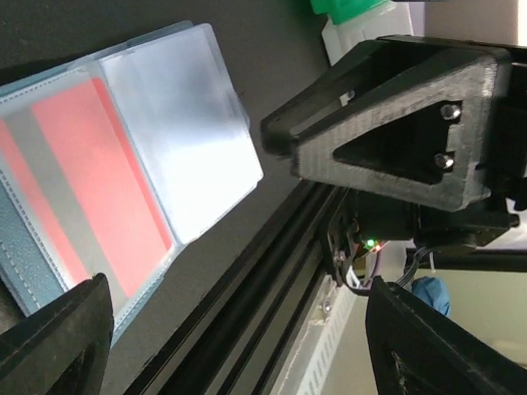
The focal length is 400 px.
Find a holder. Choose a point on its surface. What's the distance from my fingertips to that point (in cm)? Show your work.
Where the fingertips would meet: at (240, 301), depth ≈ 9.6 cm
Holder: at (186, 112), depth ≈ 19.5 cm
Ahead = object depth - fingertip depth = 19.5 - 9.6 = 9.9 cm
Right of the fingertips ≈ -2.6 cm
Down from the fingertips ≈ -5.9 cm
Distance = sqrt(ahead^2 + right^2 + down^2) = sqrt(9.9^2 + (-2.6)^2 + (-5.9)^2) = 11.8 cm
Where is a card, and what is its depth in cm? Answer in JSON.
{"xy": [80, 182], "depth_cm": 14.5}
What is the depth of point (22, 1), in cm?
14.3
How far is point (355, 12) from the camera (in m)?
0.389
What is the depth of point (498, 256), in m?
0.679
